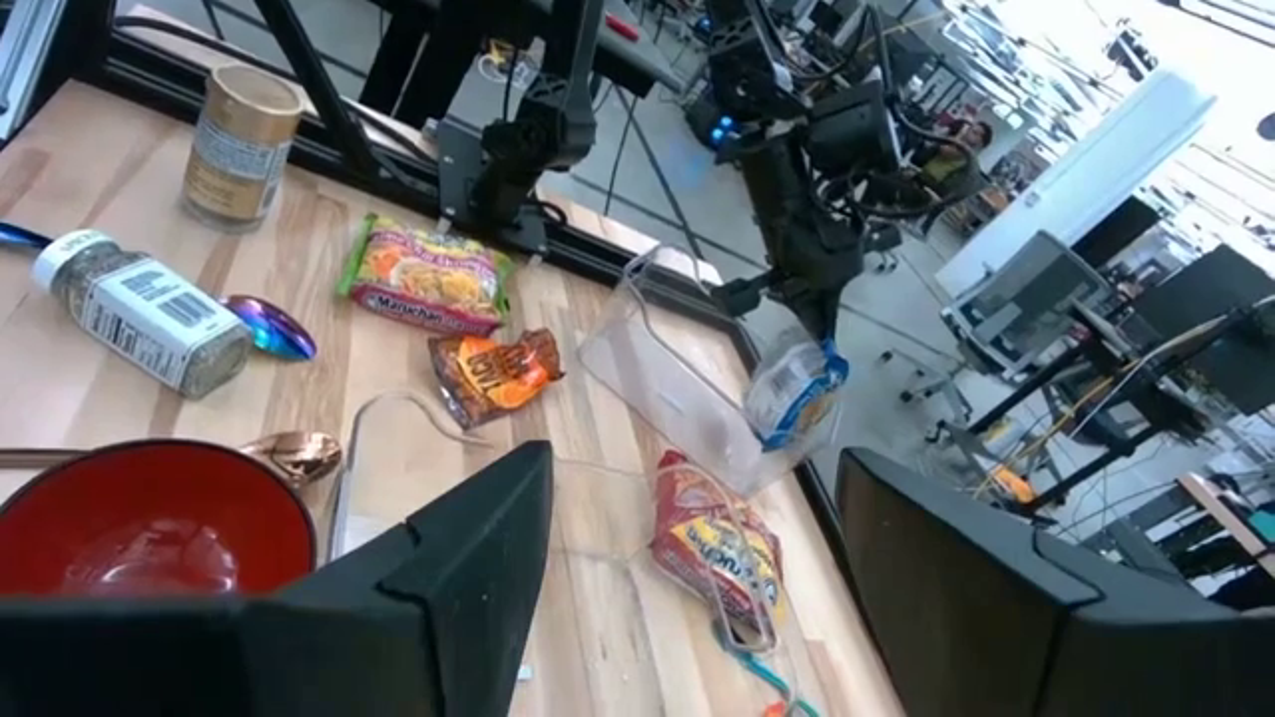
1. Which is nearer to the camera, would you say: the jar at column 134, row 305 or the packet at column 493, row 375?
The jar
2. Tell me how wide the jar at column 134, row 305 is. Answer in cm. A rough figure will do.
Around 5 cm
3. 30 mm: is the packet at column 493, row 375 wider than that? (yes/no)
Yes
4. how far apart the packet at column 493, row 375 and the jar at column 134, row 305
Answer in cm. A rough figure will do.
Around 25 cm
